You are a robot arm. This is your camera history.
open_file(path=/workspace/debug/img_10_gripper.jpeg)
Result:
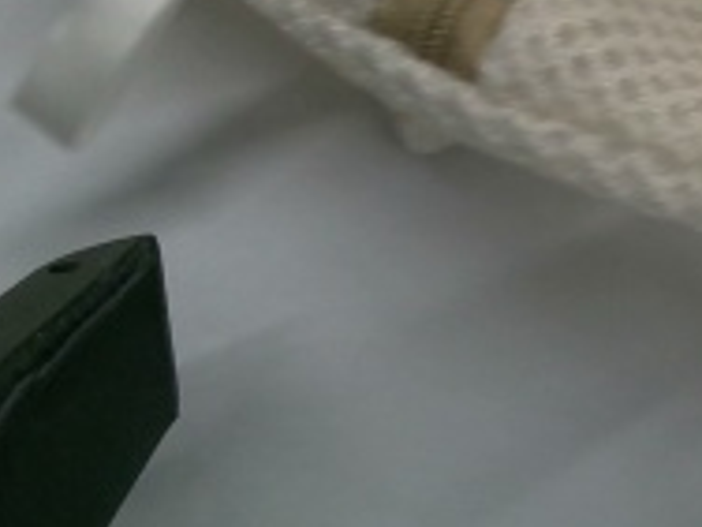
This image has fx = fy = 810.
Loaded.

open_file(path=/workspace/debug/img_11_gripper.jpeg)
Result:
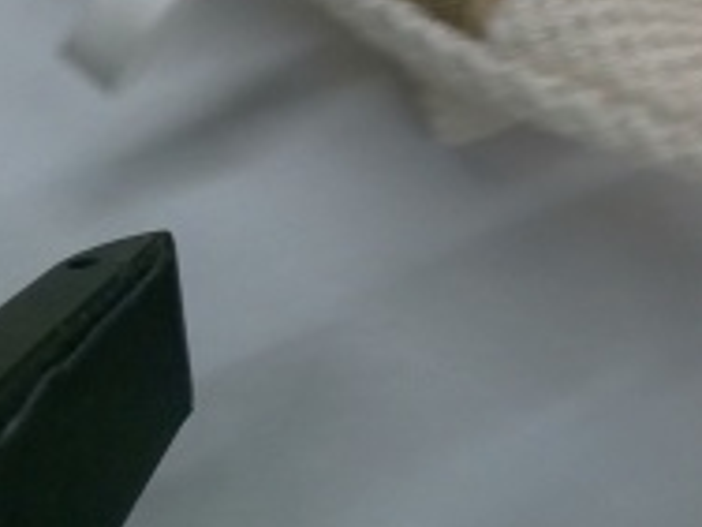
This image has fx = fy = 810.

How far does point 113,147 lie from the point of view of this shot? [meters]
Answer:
I'd estimate 0.152 m.
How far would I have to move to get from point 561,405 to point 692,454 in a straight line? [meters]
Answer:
I get 0.025 m.
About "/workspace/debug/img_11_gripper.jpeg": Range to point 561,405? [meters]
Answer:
0.140 m or so.
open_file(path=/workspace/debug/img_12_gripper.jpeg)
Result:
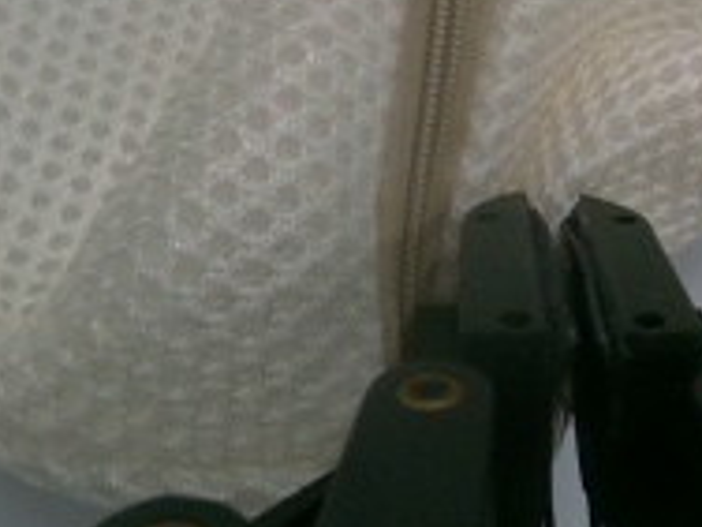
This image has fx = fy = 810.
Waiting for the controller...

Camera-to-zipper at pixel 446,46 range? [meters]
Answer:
That's 0.106 m.
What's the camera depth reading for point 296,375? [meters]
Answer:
Looks like 0.098 m.
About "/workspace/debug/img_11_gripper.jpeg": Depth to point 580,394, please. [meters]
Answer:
Point 580,394 sits about 0.141 m away.
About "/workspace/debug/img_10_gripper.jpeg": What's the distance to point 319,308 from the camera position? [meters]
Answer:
The camera is 0.137 m from point 319,308.
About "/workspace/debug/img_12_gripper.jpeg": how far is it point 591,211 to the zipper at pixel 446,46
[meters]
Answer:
My estimate is 0.030 m.
